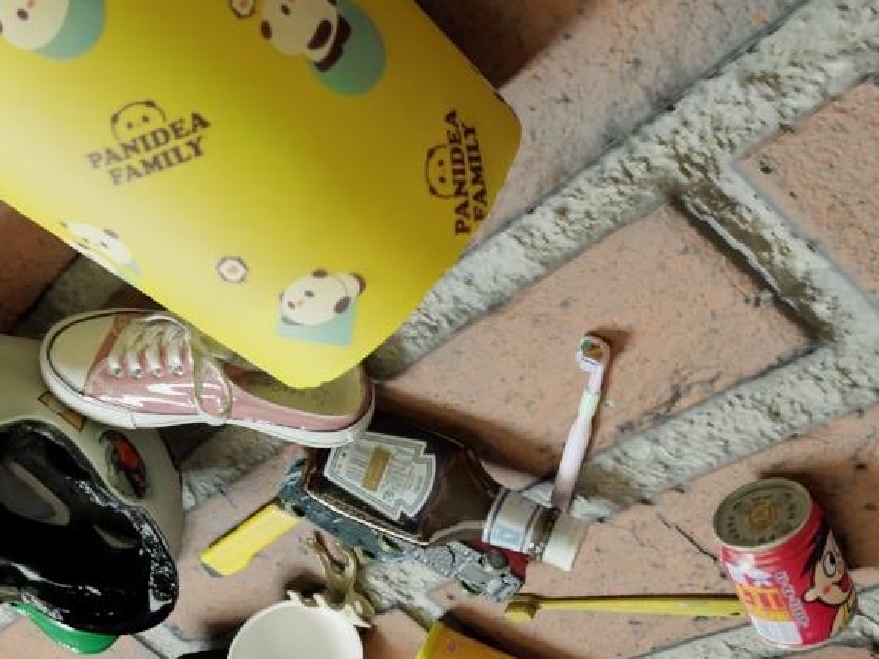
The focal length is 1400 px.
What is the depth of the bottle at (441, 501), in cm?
95.9
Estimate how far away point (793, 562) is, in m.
0.835
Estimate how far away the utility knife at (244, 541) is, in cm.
116.9
